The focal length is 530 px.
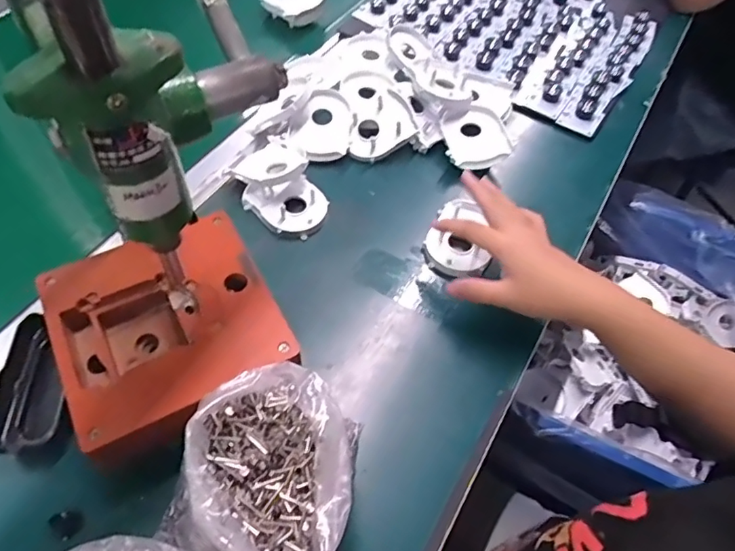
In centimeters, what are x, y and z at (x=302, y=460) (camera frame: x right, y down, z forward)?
(-3.9, 11.1, 31.6)

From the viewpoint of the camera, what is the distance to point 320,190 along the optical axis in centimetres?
53.9

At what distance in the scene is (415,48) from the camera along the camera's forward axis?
25.84 inches

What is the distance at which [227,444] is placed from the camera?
321 millimetres

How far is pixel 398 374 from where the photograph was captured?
1.448 ft

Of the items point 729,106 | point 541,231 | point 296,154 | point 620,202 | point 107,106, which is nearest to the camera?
point 107,106

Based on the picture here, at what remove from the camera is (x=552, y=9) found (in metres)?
0.752

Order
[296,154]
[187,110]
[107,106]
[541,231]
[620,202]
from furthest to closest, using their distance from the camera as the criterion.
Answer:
1. [620,202]
2. [296,154]
3. [541,231]
4. [187,110]
5. [107,106]

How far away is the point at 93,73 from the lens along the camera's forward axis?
225 mm

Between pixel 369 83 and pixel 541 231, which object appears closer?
pixel 541 231

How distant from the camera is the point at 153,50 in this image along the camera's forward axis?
0.781ft

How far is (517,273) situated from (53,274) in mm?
355

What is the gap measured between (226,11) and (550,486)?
0.569 m

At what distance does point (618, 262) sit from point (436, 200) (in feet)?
1.202

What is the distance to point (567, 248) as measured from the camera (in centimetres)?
56.2

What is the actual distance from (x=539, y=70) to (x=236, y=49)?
1.635 ft

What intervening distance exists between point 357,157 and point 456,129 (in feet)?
0.372

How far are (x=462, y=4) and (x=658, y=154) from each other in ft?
1.796

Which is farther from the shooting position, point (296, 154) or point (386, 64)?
point (386, 64)

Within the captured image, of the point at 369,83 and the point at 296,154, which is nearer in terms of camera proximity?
the point at 296,154

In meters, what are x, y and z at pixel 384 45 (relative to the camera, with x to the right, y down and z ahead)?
(0.020, -0.285, 0.664)

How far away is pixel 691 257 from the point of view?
0.774 meters

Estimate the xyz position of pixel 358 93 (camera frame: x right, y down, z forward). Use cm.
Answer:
(-1.1, -20.7, 60.7)
